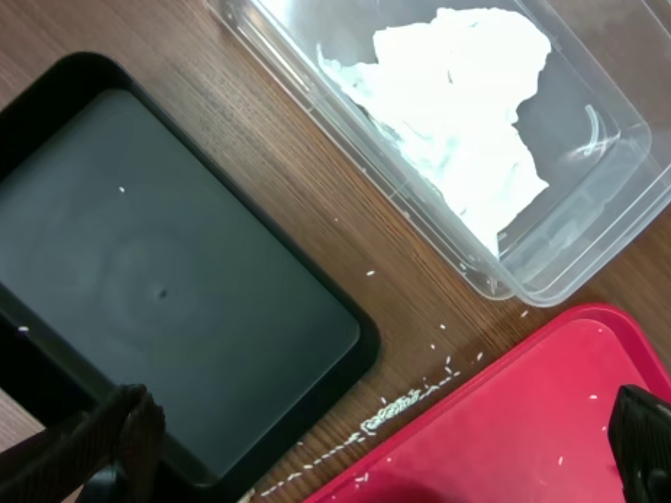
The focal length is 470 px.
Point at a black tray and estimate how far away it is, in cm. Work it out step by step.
Position in the image: (113, 273)
Edges: (19, 400), (233, 187)
Size in the image = √((233 - 19)² + (400 - 187)²) = 302 px
Actual size ≈ 19.6 cm
Depth = focal length · actual size / size in the image = 470 · 19.6 / 302 = 30.5 cm
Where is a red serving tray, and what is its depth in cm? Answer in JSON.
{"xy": [506, 444], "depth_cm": 36.3}
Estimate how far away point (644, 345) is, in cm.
36.4
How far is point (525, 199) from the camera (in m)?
0.350
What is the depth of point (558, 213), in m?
0.362
